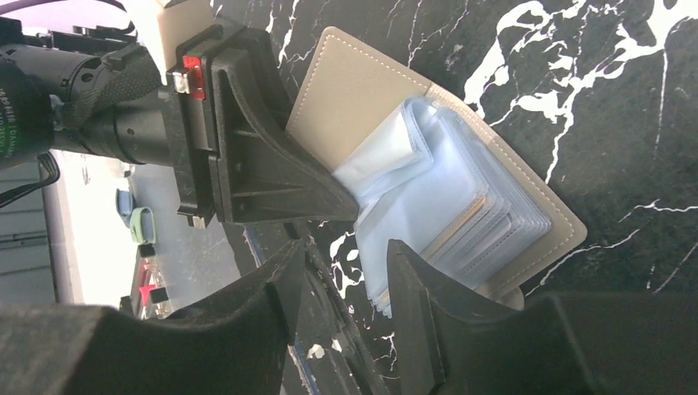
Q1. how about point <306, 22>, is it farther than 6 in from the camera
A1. yes

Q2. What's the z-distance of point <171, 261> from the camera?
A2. Approximately 0.665 m.

